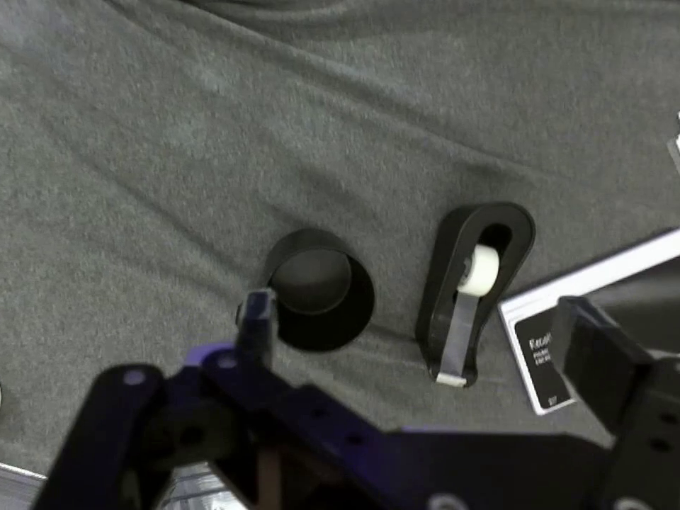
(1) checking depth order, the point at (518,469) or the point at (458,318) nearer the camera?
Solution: the point at (518,469)
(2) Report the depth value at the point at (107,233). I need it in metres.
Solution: 0.448 m
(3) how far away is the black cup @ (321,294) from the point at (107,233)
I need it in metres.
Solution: 0.195 m
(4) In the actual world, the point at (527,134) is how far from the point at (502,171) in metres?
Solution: 0.038 m
